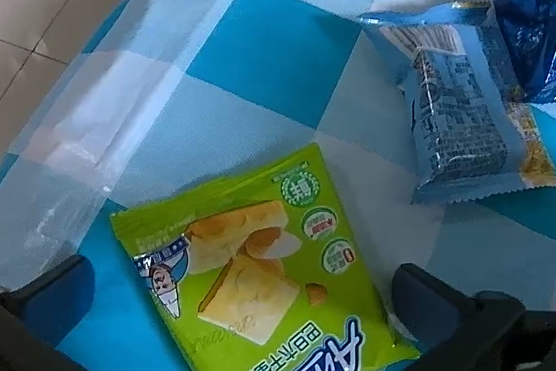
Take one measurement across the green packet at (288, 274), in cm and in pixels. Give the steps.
Actual span ≈ 6.3 cm
Edges: (171, 331), (354, 242)
Span in pixels = sqrt((354 - 171)^2 + (331 - 242)^2) = 203 px
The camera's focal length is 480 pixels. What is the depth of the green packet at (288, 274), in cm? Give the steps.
Depth = focal length * actual span / span in pixels = 480 * 6.3 / 203 = 14.9 cm
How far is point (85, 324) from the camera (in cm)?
14.1
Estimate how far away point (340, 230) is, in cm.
15.0
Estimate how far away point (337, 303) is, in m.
0.142
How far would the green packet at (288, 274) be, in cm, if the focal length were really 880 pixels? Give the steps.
Depth = focal length * actual span / span in pixels = 880 * 6.3 / 203 = 27.3 cm
